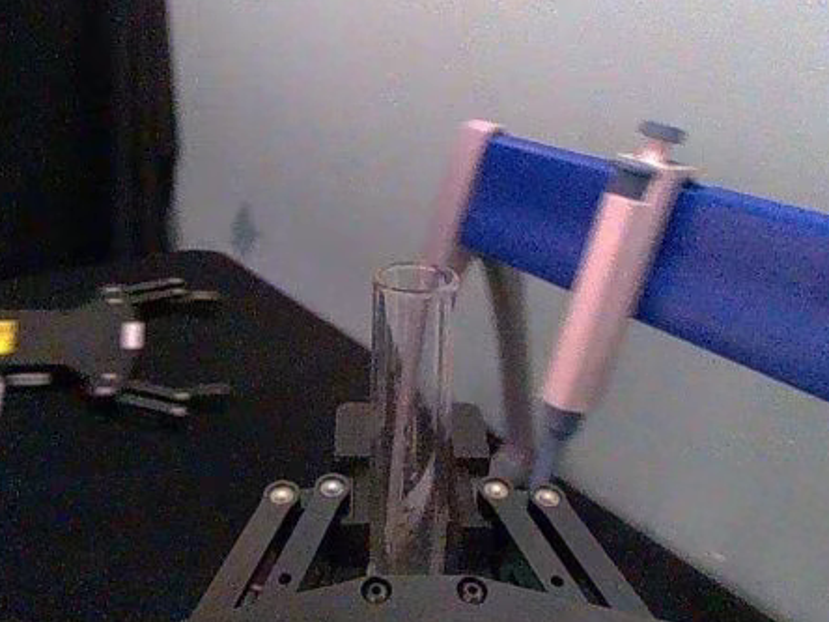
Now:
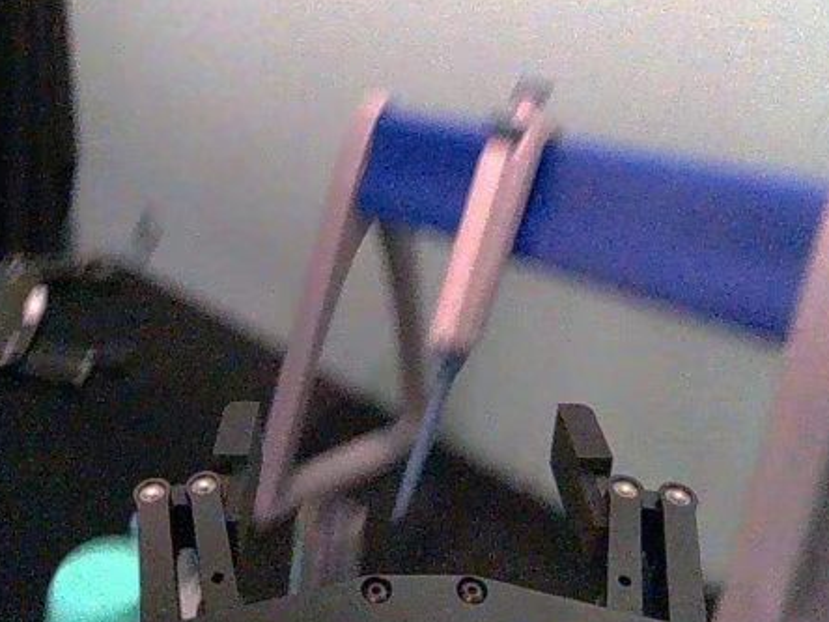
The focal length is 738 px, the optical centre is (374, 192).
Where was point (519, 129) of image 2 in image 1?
[647, 177]
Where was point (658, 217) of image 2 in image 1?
[812, 288]
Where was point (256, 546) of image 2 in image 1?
hidden
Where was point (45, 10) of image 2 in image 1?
[148, 7]
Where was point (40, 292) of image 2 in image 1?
[139, 321]
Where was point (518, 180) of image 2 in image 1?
[643, 233]
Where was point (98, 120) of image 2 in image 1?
[199, 116]
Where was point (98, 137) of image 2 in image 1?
[199, 133]
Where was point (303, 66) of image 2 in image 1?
[403, 71]
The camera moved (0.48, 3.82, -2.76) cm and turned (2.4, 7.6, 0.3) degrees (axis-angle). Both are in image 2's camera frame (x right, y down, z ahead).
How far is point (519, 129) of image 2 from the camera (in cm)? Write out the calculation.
Same point in image 1: (647, 177)
Lens distortion: small
With the camera's turn undone = (647, 177) rotated by (-2.4, -7.6, -0.3) degrees = (540, 207)
Disparity in y = 207 - 129 = 78 px
Pixels from centre = 207 - 192 = 15 px
Depth = (focal length * move down - pixels from centre * move ahead) / disparity = (738 * 3.82 - 15 * (-2.76)) / 78 = (2819.16 - (-41.4)) / 78 = 2860.56 / 78 = 36.7 cm
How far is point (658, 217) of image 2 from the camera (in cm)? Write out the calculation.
Same point in image 1: (812, 288)
Lens distortion: small
With the camera's turn undone = (812, 288) rotated by (-2.4, -7.6, -0.3) degrees = (691, 310)
Disparity in y = 310 - 217 = 93 px
Pixels from centre = 310 - 192 = 118 px
Depth = (focal length * move down - pixels from centre * move ahead) / disparity = (738 * 3.82 - 118 * (-2.76)) / 93 = (2819.16 - (-325.68)) / 93 = 3144.84 / 93 = 33.8 cm
